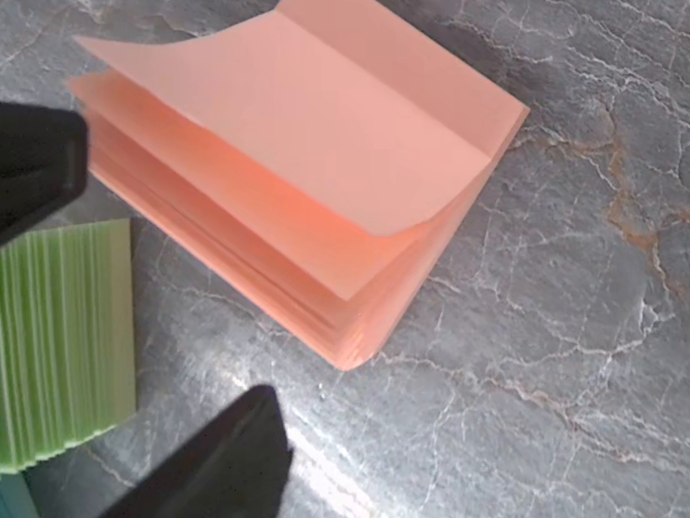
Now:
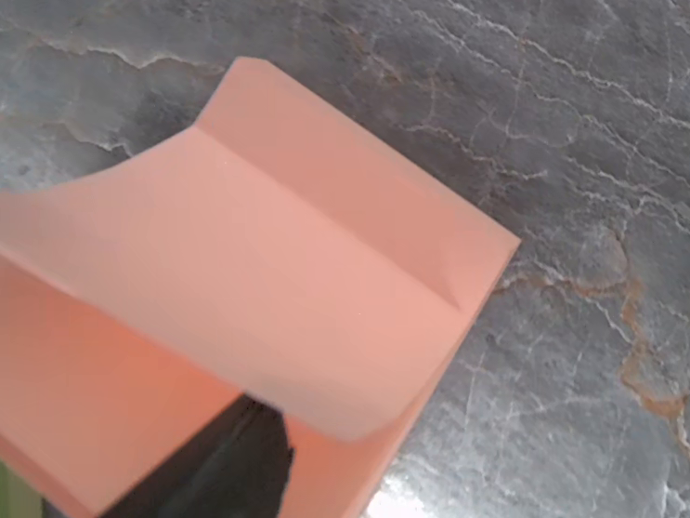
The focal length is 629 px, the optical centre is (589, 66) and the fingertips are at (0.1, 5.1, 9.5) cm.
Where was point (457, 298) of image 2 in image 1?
[481, 144]
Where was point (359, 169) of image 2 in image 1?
[404, 47]
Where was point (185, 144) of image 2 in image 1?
[268, 21]
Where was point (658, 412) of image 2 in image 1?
[637, 244]
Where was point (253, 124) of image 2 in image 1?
[320, 10]
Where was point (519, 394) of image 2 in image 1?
[527, 230]
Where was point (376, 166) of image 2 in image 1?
[417, 46]
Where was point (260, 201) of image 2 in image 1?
[326, 66]
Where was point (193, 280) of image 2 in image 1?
[277, 115]
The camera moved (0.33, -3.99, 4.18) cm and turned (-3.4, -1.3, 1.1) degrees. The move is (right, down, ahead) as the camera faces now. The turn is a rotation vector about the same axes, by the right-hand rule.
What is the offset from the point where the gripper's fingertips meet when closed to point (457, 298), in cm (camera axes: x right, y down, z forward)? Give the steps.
Same point in image 1: (481, 144)
Lens distortion: small
Without the rotation = (481, 144) rotated by (3.4, 1.3, -1.1) degrees = (497, 108)
Disparity in y = 108 − 298 = -190 px
Pixels from centre = 108 − 66 = 42 px
Depth = (focal length × move down − pixels from centre × move ahead) / disparity = (629 × (-3.99) − 42 × 4.18) / (-190) = (-2509.71 − 175.56) / (-190) = -2685.27 / (-190) = 14.1 cm
Right of the camera ≈ -3.0 cm
Down from the camera ≈ 4.9 cm
Offset = (right, down, depth) − fingertips = (-3.0, 4.9, 14.1) − (0.1, 5.1, 9.5) = (-3.1, -0.2, 4.6) cm
If I closed now, would that point be between the fingertips? no
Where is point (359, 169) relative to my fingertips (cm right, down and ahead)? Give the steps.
Same point in image 1: (404, 47)
Lens distortion: small
Without the rotation = (404, 47) rotated by (3.4, 1.3, -1.1) degrees = (418, 13)
Disparity in y = 13 − 169 = -156 px
Pixels from centre = 13 − 66 = -53 px
Depth = (focal length × move down − pixels from centre × move ahead) / disparity = (629 × (-3.99) − (-53) × 4.18) / (-156) = (-2509.71 − (-221.54)) / (-156) = -2288.17 / (-156) = 14.7 cm
Right of the camera ≈ -5.4 cm
Down from the camera ≈ 2.2 cm
Offset = (right, down, depth) − fingertips = (-5.4, 2.2, 14.7) − (0.1, 5.1, 9.5) = (-5.5, -2.9, 5.2) cm
If I closed now, would that point be between the fingertips? no
